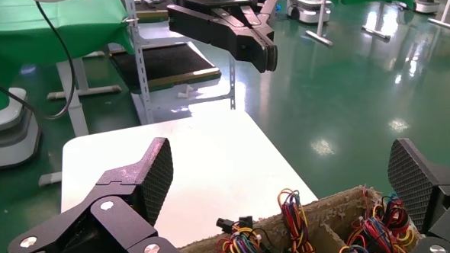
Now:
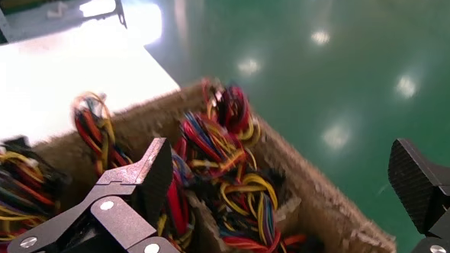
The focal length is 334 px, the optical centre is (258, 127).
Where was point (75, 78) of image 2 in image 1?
[214, 154]
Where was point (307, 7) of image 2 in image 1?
[388, 97]
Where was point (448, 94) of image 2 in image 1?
out of view
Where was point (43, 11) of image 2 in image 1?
[175, 92]
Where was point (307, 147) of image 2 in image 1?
hidden
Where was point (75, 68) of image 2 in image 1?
[213, 145]
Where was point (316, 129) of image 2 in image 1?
hidden
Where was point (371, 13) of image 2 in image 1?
out of view
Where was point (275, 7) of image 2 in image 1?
[361, 96]
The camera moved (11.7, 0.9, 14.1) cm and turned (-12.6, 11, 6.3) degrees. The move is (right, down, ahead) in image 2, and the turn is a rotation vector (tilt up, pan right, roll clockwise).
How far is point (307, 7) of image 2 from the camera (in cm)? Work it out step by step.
Match in image 1: (388, 97)
Lens distortion: small
Corrected for the turn = (388, 97) rotated by (12.6, -11, -6.3) degrees = (315, 13)
Disparity in x = 315 - 307 = 8 px, too small to triangulate
Depth: about 248.0 cm
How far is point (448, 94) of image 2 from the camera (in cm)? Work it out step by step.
Match in image 1: out of view, so can't triangulate
Depth: about 187.1 cm
